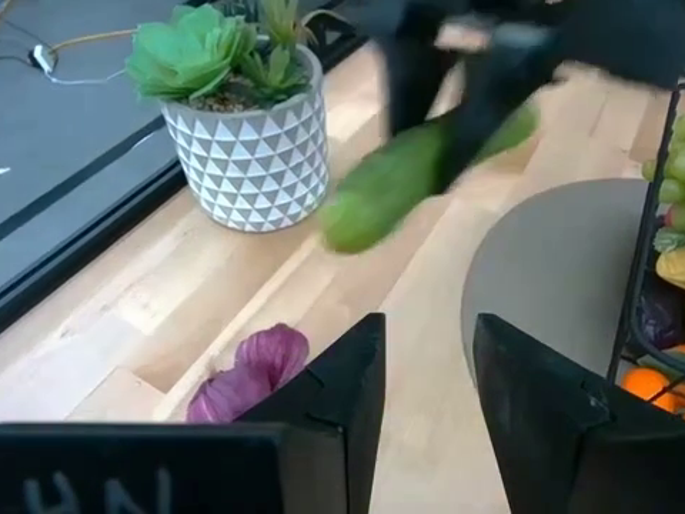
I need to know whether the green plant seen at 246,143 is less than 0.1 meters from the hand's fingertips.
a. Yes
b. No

b

